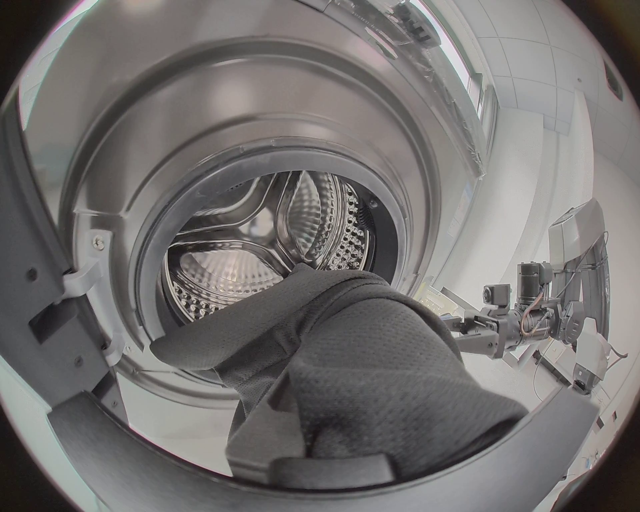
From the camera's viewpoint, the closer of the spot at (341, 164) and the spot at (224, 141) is the spot at (224, 141).
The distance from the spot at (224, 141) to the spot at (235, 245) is 354 mm.
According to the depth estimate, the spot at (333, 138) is 121 mm from the camera.
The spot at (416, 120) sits 138 mm from the camera.
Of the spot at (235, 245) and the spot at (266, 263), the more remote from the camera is the spot at (266, 263).
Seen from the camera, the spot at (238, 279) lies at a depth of 445 mm.
